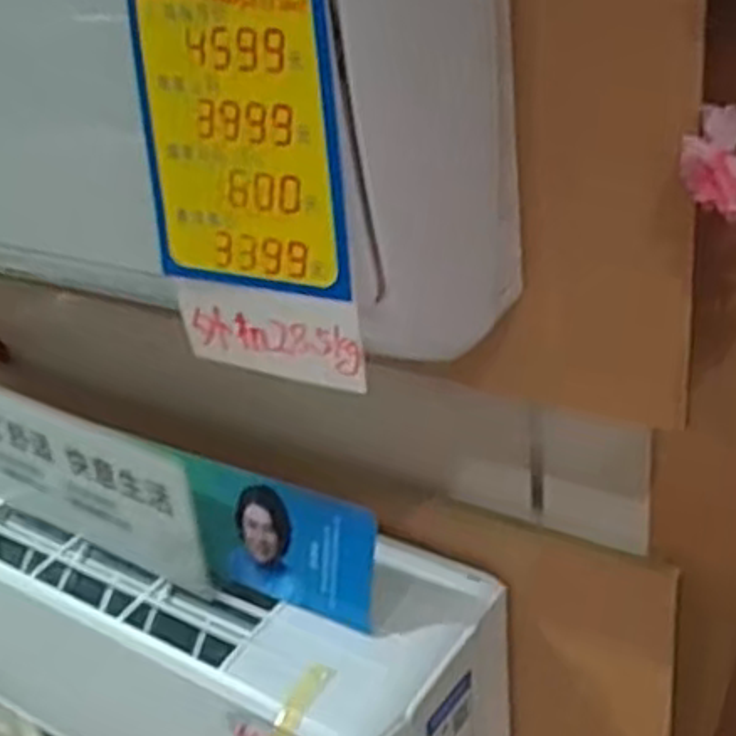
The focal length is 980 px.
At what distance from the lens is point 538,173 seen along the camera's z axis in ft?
1.982

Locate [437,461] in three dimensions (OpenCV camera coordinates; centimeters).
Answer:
(7.4, 9.8, 103.5)

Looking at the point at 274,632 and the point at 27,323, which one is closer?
the point at 274,632

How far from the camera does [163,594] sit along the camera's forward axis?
0.829m

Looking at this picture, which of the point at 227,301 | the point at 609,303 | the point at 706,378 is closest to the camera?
the point at 227,301

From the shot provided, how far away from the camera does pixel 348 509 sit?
730 millimetres

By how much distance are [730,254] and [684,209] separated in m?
0.085

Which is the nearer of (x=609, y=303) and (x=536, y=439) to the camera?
(x=609, y=303)

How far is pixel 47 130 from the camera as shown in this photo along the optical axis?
1442 millimetres

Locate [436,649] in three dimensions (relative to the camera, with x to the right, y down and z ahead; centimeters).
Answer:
(5.0, 20.7, 72.3)

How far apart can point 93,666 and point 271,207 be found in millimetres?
1150

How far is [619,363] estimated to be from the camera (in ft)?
2.045

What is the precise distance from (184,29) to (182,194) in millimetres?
85

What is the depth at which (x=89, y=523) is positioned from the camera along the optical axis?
34.72 inches

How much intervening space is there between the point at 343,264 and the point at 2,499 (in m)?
0.615

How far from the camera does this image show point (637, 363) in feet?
2.034

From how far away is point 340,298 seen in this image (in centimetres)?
49.5

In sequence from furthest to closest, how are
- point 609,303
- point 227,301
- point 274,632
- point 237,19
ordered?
point 274,632, point 609,303, point 227,301, point 237,19

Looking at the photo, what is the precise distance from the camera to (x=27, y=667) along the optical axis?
1.373 metres

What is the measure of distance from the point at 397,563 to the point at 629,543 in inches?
7.47

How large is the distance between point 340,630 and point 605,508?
232 mm

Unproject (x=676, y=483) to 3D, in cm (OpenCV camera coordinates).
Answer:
(23.2, 8.7, 73.4)

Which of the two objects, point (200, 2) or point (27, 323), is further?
point (27, 323)
